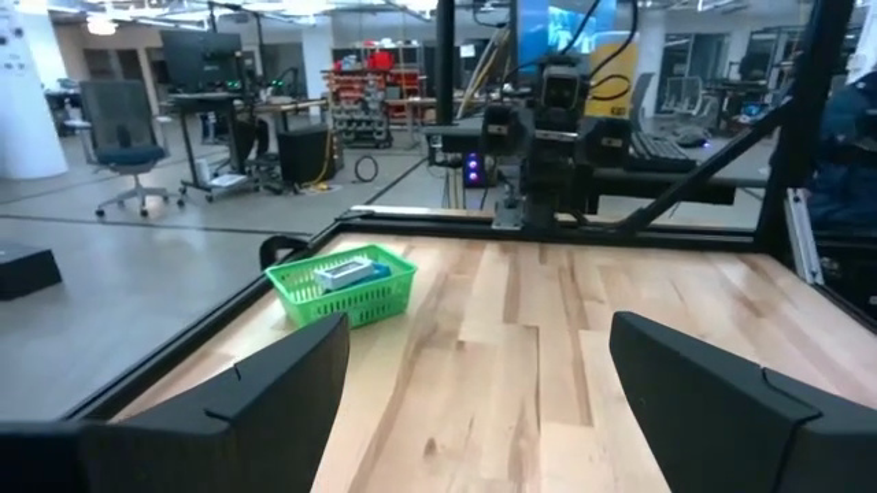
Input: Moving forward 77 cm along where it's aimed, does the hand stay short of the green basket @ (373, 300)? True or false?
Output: false
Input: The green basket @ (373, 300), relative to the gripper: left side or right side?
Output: left
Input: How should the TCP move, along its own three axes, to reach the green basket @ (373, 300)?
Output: 9.1 cm left, 17.3 cm down and 36.3 cm forward
